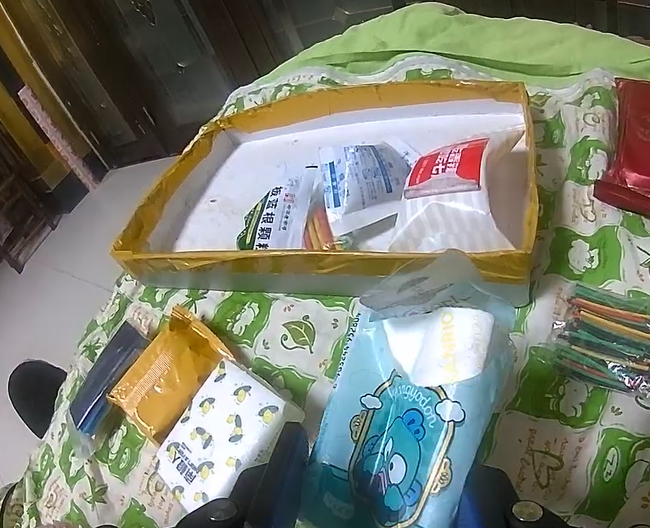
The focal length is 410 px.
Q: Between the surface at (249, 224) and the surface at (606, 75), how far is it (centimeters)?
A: 31.7 centimeters
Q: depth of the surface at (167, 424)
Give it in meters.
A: 0.194 meters
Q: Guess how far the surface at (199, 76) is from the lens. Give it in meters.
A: 1.490 meters
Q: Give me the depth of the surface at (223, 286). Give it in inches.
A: 10.4 inches
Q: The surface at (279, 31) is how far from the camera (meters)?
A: 1.167 meters
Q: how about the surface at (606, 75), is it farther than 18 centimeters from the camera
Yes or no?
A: yes
